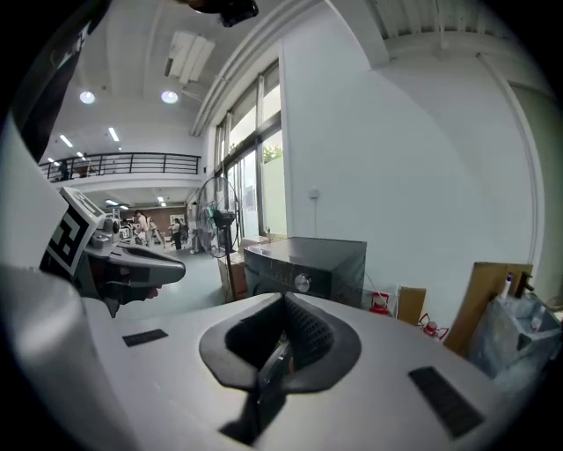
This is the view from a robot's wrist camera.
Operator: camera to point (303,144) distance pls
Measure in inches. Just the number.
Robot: 52.5
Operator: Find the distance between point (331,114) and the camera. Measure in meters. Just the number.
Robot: 1.062
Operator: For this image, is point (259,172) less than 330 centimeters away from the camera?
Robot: yes
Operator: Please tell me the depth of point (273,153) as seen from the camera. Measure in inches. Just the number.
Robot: 87.6
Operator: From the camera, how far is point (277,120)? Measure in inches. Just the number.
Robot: 75.8
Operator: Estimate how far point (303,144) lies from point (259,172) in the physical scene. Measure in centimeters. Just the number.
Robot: 132.6
